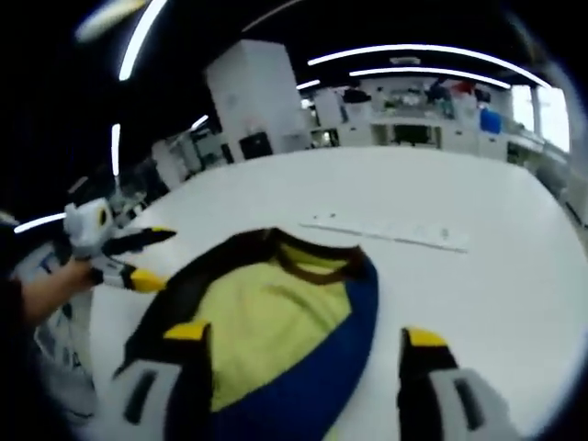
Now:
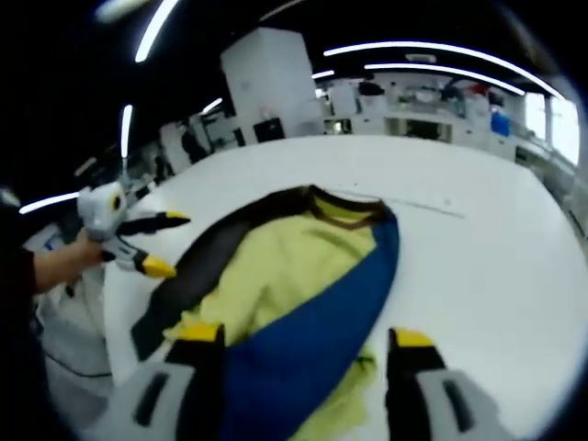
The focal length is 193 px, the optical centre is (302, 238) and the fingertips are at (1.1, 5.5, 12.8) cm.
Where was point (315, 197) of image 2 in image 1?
[280, 242]
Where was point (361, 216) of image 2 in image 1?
[334, 265]
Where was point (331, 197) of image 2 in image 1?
[298, 242]
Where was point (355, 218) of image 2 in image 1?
[327, 266]
